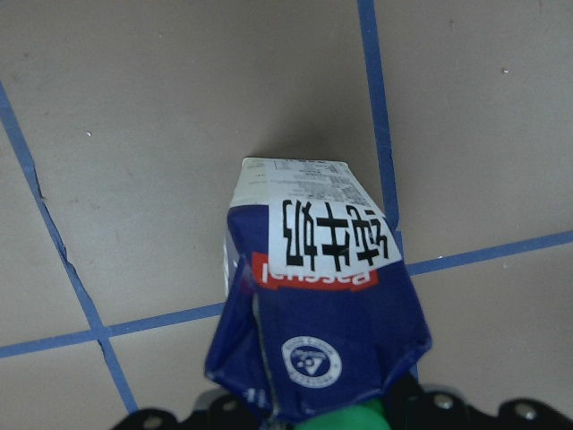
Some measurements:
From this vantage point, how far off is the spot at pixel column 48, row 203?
0.288 m
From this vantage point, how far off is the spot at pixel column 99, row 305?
0.317 m
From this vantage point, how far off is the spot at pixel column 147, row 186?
0.286 m
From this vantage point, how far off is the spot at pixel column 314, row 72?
0.263 m
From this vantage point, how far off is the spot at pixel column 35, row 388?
0.342 m
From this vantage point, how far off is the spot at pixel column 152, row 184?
0.285 m
